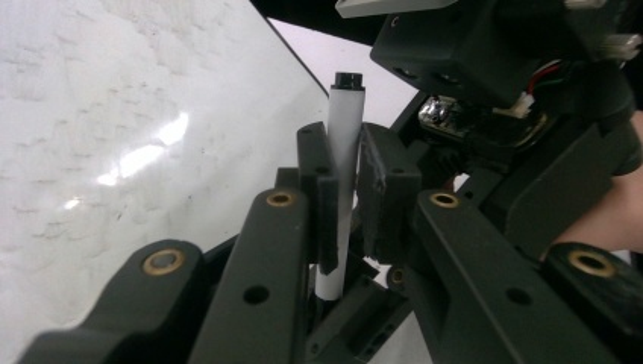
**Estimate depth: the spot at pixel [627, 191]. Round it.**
0.10 m

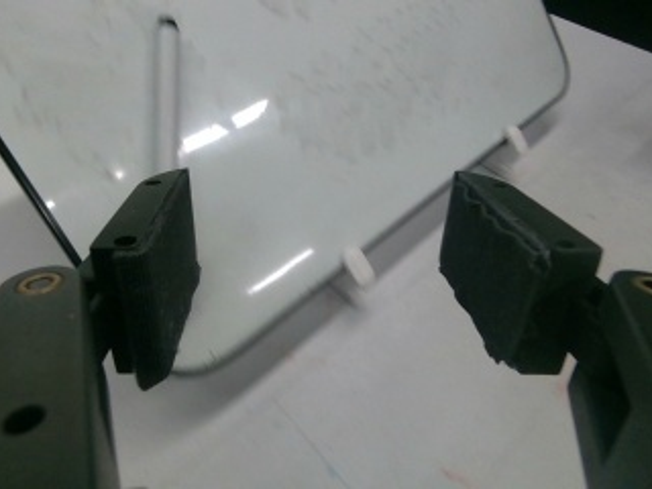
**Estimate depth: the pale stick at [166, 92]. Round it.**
0.19 m

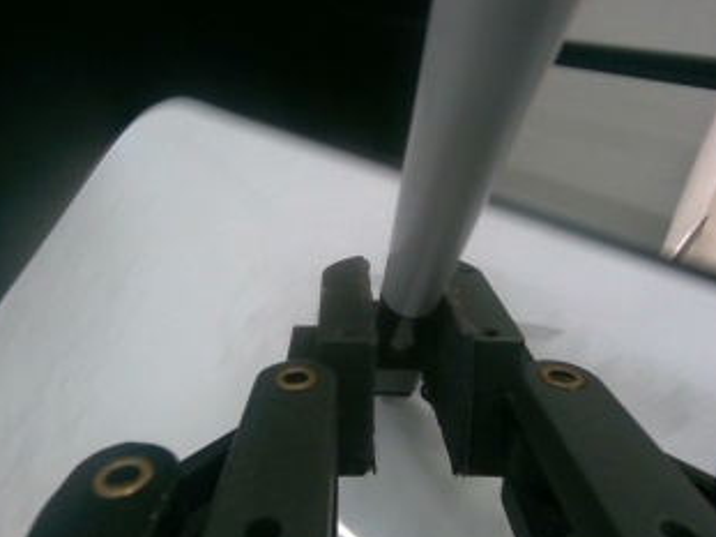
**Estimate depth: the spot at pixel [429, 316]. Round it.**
0.09 m

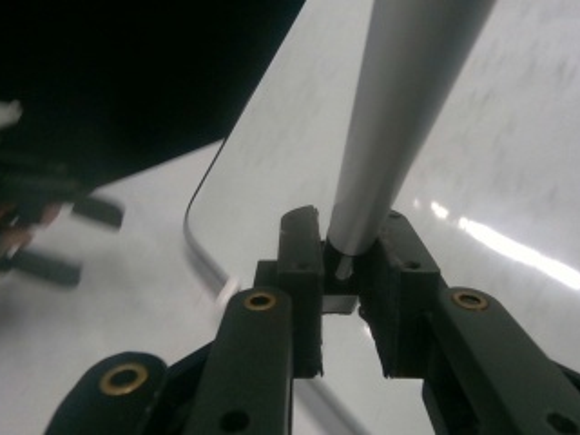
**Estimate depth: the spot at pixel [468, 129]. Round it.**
0.21 m

